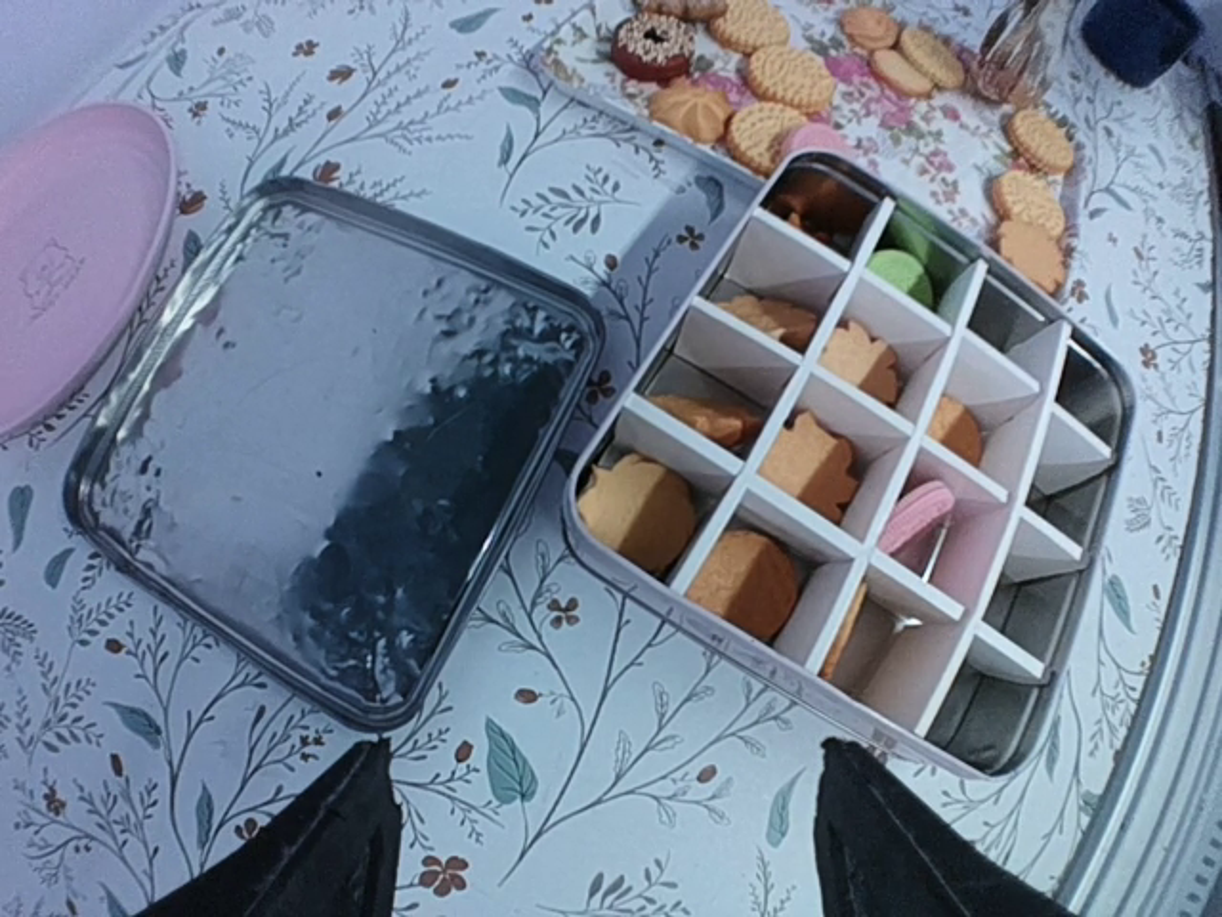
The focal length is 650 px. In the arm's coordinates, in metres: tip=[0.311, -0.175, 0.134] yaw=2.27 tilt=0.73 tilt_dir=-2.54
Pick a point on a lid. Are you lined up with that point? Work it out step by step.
Lid: at (312, 463)
Where the gripper would land if it went straight down: (578, 701)
Offset right in the picture ≈ -0.102 m
Offset up in the picture ≈ 0.085 m
Picture right, in the arm's axes = (cos(yaw), sin(yaw)) = (cos(2.27), sin(2.27)) = (-0.644, 0.765)
Picture up, in the arm's axes = (-sin(yaw), cos(yaw)) = (-0.765, -0.644)
Move = offset right × picture right + offset up × picture up = -0.102 × (-0.644, 0.765) + 0.085 × (-0.765, -0.644) = (0.001, -0.133) m
Target = tip + move = (0.311, -0.175) + (0.001, -0.133) = (0.312, -0.308) m
Length of the move = √(0.001² + (-0.133)²) = 0.133 m
Lined up (within 0.02 m)? 0.133 ≥ 0.02, so no
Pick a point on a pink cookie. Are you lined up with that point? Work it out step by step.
Pink cookie: at (812, 134)
Where the gripper would land if it went straight down: (578, 701)
Offset right in the picture ≈ 0.106 m
Offset up in the picture ≈ 0.239 m
Picture right, in the arm's axes = (cos(yaw), sin(yaw)) = (cos(2.27), sin(2.27)) = (-0.644, 0.765)
Picture up, in the arm's axes = (-sin(yaw), cos(yaw)) = (-0.765, -0.644)
Move = offset right × picture right + offset up × picture up = 0.106 × (-0.644, 0.765) + 0.239 × (-0.765, -0.644) = (-0.251, -0.073) m
Target = tip + move = (0.311, -0.175) + (-0.251, -0.073) = (0.060, -0.248) m
Length of the move = √((-0.251)² + (-0.073)²) = 0.261 m
Lined up (within 0.02 m)? 0.261 ≥ 0.02, so no
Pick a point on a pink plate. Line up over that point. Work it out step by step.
Pink plate: at (86, 182)
Where the gripper would land if it went straight down: (578, 701)
Offset right in the picture ≈ -0.276 m
Offset up in the picture ≈ 0.239 m
Picture right, in the arm's axes = (cos(yaw), sin(yaw)) = (cos(2.27), sin(2.27)) = (-0.644, 0.765)
Picture up, in the arm's axes = (-sin(yaw), cos(yaw)) = (-0.765, -0.644)
Move = offset right × picture right + offset up × picture up = -0.276 × (-0.644, 0.765) + 0.239 × (-0.765, -0.644) = (-0.005, -0.365) m
Target = tip + move = (0.311, -0.175) + (-0.005, -0.365) = (0.306, -0.540) m
Length of the move = √((-0.005)² + (-0.365)²) = 0.365 m
Lined up already (within 0.02 m)? 0.365 ≥ 0.02, so no
